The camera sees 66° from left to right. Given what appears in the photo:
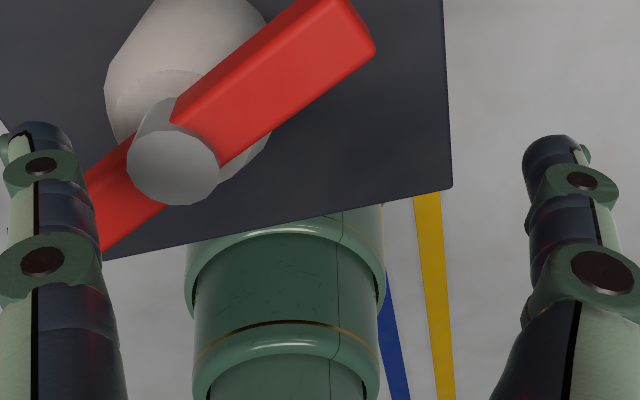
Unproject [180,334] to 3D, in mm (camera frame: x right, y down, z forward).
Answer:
(-436, 420, 1527)

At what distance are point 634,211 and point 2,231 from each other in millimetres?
1665

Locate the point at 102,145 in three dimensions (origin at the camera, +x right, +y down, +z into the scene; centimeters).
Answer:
(-7.1, -1.8, 16.0)

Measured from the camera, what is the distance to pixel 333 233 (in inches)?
25.60

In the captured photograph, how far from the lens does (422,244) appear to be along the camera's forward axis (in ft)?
4.43

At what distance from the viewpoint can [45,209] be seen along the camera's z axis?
6.7 cm

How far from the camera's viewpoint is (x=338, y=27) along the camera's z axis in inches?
3.29

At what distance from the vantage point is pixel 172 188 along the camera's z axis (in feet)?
0.33

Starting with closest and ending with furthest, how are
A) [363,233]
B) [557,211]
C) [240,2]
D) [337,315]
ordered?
[557,211]
[240,2]
[337,315]
[363,233]

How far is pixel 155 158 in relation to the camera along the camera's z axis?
0.10 meters

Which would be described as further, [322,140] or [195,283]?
[195,283]

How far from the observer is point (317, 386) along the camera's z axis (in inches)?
20.63

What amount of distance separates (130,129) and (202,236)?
8.6cm

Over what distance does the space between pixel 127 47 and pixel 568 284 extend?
0.10 m

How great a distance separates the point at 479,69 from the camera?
105.0cm

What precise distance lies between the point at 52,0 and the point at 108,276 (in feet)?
4.43

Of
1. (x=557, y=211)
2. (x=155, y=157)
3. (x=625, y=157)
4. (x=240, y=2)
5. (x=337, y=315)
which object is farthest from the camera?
(x=625, y=157)

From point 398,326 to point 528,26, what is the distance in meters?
0.97

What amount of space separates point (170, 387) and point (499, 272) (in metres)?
1.17

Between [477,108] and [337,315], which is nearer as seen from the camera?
[337,315]

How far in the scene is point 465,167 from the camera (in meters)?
1.21

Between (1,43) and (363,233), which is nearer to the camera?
(1,43)

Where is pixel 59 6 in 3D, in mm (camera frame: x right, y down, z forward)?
(-71, -53, 133)
